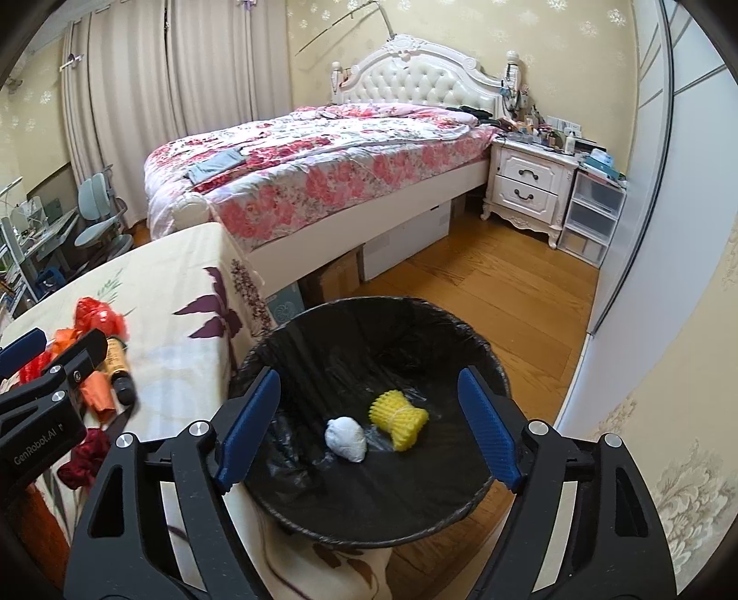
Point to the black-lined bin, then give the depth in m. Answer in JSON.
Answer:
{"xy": [485, 350], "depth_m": 0.270}

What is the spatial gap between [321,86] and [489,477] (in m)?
3.451

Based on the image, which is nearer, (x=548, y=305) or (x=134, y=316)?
(x=134, y=316)

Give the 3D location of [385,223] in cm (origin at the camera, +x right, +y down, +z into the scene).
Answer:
(6.1, -29.5, 109.8)

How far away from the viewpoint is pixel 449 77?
1.571 meters

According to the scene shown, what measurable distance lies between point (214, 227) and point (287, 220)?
1.307ft

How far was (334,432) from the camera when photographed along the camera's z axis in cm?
30.2

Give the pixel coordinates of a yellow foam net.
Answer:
[398, 417]

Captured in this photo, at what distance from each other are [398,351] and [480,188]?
167.0 centimetres

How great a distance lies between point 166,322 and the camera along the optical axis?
8.90 inches

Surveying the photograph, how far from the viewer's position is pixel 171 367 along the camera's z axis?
0.620ft

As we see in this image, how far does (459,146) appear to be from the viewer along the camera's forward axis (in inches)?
46.89

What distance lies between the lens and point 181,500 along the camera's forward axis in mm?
41

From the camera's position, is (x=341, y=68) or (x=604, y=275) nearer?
(x=604, y=275)

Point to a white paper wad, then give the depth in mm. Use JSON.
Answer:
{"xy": [346, 438], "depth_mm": 298}

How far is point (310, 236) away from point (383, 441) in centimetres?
68.9

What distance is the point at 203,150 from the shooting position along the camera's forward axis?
1.095 meters

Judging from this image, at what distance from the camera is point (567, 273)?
1265 millimetres

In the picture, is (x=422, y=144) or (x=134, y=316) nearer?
(x=134, y=316)

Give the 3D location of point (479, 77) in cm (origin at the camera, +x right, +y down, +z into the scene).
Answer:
(75.9, -154.2, 143.9)
